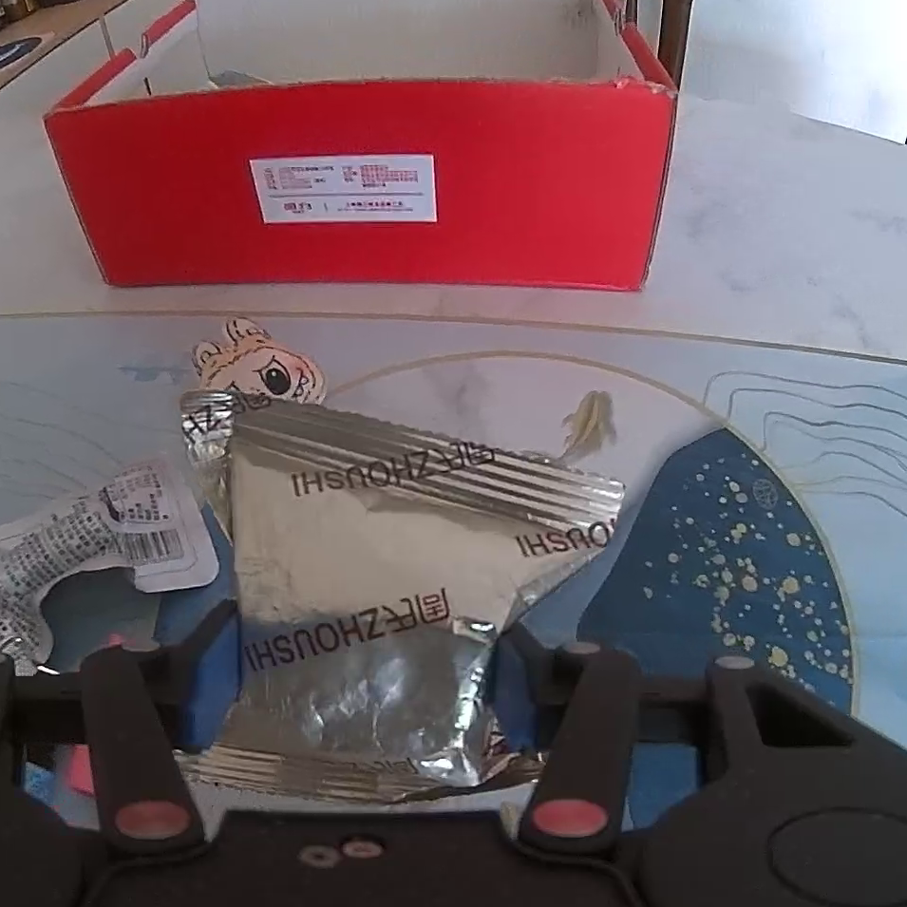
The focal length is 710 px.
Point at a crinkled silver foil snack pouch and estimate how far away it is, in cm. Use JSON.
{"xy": [391, 550], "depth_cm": 13.3}
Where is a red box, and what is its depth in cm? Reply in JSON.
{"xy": [418, 125], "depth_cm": 26.0}
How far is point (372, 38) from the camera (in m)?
0.416
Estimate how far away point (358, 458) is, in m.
0.138
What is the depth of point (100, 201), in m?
0.313
